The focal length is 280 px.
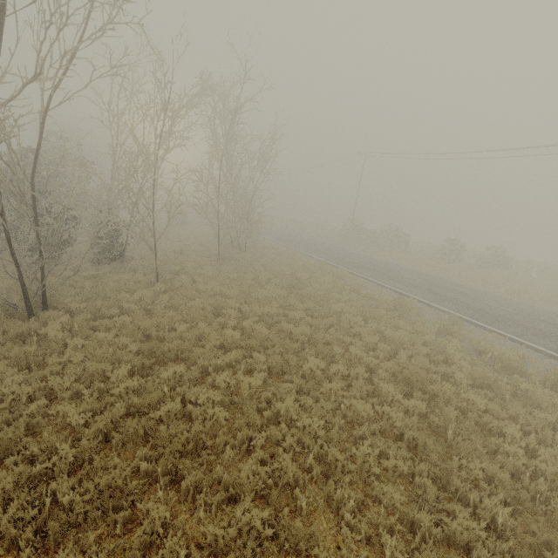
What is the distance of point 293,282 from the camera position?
52.4 ft

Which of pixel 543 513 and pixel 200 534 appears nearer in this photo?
pixel 200 534

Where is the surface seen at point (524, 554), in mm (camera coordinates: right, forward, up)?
(3632, 4129, -4071)

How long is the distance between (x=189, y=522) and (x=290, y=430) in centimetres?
230

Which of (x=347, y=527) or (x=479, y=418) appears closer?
(x=347, y=527)

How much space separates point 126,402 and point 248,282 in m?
9.70

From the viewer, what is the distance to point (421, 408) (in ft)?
22.3

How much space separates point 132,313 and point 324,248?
22.3m

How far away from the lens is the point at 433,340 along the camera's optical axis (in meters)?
10.8

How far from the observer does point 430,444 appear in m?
5.63

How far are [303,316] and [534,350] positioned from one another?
9.14m

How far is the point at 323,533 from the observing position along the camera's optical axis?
4344mm

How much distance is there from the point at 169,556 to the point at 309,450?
2825 millimetres

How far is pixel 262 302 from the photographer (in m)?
12.4

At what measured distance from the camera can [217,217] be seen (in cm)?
1906

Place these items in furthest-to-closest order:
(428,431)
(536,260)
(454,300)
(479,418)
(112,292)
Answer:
1. (536,260)
2. (454,300)
3. (112,292)
4. (479,418)
5. (428,431)

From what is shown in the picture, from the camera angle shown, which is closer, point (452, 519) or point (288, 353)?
point (452, 519)

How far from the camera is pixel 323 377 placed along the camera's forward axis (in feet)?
25.9

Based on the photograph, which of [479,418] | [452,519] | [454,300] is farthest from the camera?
[454,300]

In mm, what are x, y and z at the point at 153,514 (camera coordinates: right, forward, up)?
(-1764, 3906, -3302)

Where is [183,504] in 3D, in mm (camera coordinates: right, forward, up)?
(-1553, 4539, -3667)

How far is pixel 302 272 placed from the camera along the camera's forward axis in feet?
61.9
